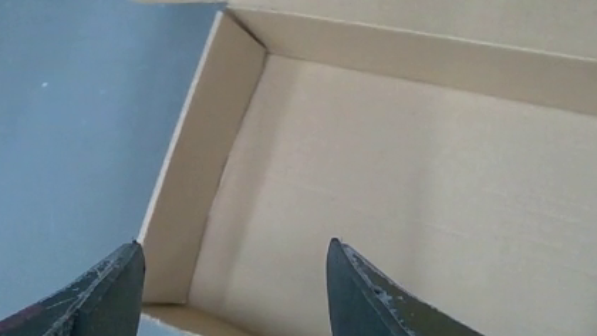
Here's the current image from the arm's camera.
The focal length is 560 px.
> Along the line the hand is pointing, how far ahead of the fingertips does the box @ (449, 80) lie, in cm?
16.4
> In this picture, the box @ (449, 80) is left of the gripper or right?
right
